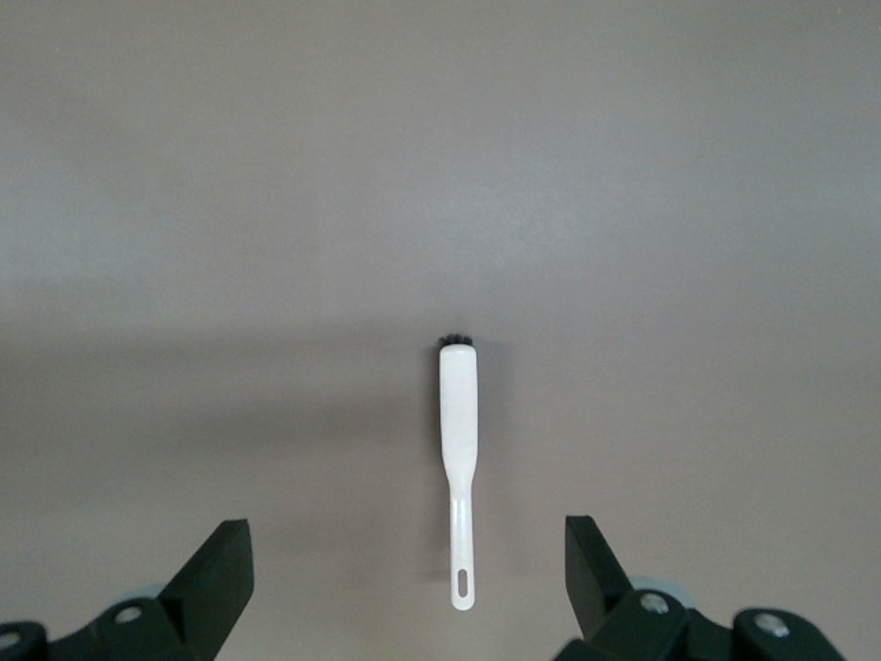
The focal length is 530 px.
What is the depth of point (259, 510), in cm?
61.3
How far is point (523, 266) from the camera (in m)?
0.587
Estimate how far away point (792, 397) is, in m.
0.611
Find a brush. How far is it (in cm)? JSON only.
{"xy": [457, 351], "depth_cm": 54.6}
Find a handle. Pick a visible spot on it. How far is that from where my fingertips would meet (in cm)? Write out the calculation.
Where the fingertips would meet: pixel (408, 526), depth ~ 16.4 cm
Handle: pixel (460, 503), depth ~ 56.2 cm
Ahead = object depth - fingertip depth = 56.2 - 16.4 = 39.8 cm
Right of the fingertips ~ 2.8 cm
Down from the fingertips ~ 12.0 cm
Distance = sqrt(ahead**2 + right**2 + down**2) = sqrt(39.8**2 + 2.8**2 + 12.0**2) = 41.7 cm
